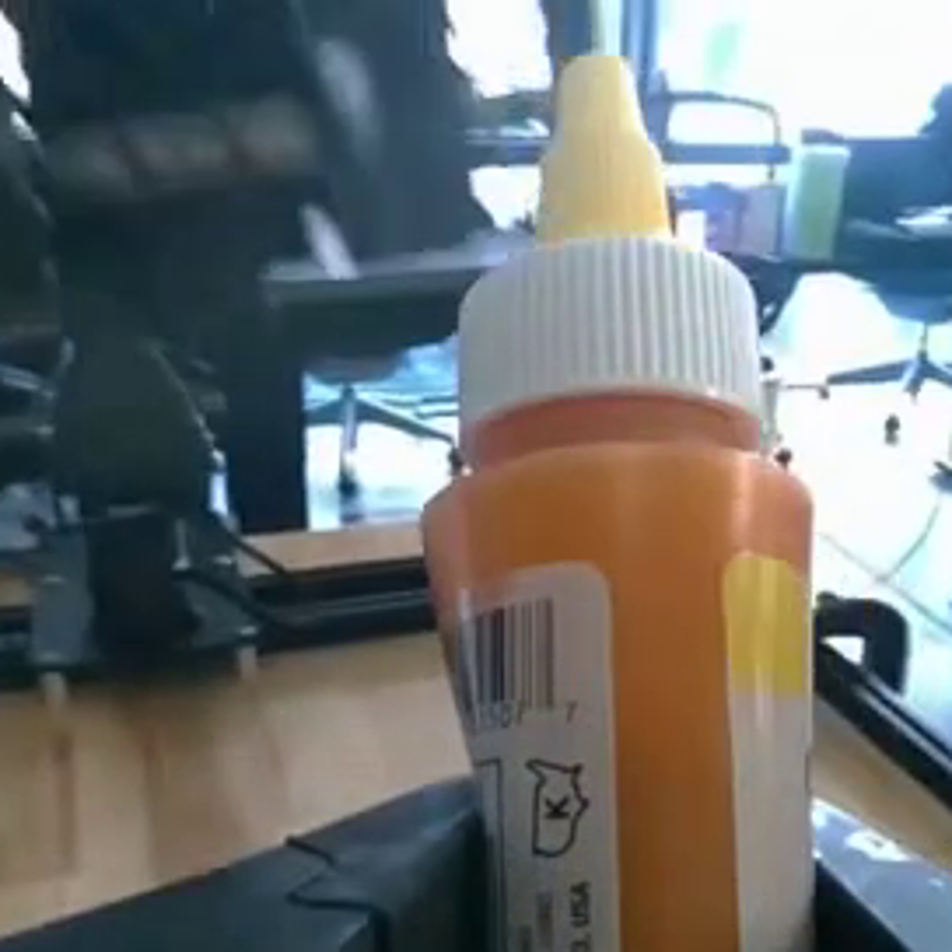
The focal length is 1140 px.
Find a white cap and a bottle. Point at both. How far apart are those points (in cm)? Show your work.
White cap: pixel (614, 313), depth ~ 8.7 cm
Bottle: pixel (621, 526), depth ~ 8.2 cm
Difference across the image ~ 1.7 cm
Depth difference = 8.7 - 8.2 = 0.5 cm
Straight-line distance = sqrt(difference across the image**2 + depth difference**2) = sqrt(1.7**2 + 0.5**2) = 1.8 cm
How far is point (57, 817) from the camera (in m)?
0.536
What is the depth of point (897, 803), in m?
0.566
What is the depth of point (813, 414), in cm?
382.2
